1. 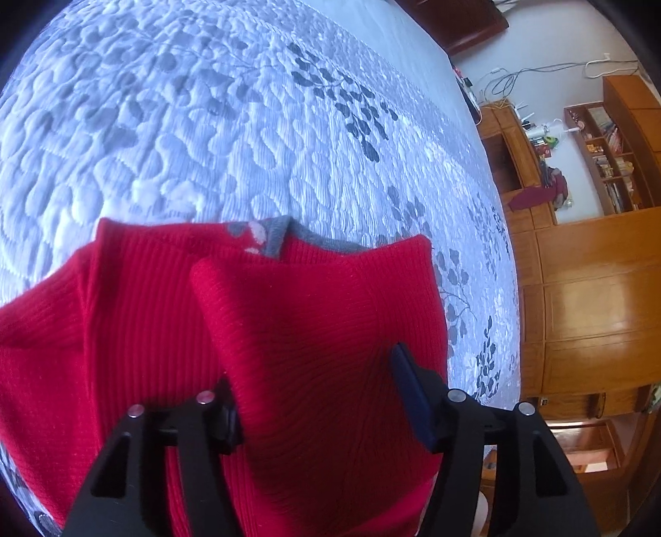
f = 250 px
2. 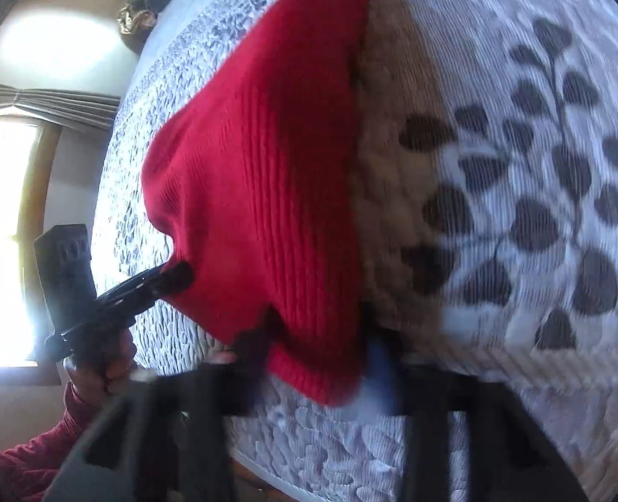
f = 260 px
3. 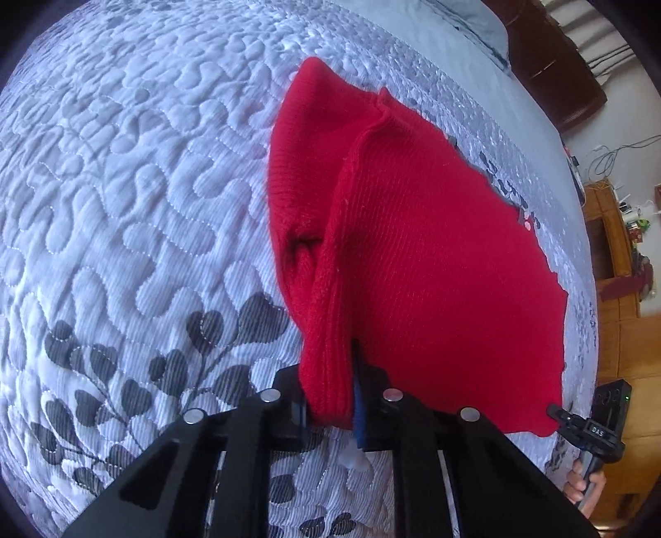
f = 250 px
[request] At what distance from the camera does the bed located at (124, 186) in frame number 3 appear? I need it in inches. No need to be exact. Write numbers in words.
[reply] Four inches.
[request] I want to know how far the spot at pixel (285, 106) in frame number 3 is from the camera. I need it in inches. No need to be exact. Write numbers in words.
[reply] Five inches.
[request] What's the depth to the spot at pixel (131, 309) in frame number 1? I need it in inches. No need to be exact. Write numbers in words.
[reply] Three inches.
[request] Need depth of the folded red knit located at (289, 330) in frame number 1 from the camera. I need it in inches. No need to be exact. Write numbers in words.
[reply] Four inches.
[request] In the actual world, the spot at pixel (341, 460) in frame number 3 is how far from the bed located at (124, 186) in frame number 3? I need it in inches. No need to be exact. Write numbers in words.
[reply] Seven inches.
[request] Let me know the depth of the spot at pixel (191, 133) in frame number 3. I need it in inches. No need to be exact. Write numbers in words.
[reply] Five inches.
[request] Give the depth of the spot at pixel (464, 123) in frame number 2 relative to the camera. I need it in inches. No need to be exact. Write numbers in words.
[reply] Four inches.
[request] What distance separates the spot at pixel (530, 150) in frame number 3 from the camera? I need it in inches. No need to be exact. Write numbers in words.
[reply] Seventeen inches.
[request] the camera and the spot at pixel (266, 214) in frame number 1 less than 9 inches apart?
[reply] Yes.
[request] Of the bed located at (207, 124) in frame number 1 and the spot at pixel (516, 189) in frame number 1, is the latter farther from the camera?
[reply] Yes.
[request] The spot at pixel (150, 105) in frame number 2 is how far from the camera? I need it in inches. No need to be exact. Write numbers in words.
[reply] Nineteen inches.
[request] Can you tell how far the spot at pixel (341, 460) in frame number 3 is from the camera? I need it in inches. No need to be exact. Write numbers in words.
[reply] Five inches.
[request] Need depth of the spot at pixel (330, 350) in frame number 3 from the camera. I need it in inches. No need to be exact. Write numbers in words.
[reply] Four inches.
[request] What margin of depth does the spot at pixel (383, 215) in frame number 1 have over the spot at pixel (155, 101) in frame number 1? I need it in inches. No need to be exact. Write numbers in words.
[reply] Five inches.
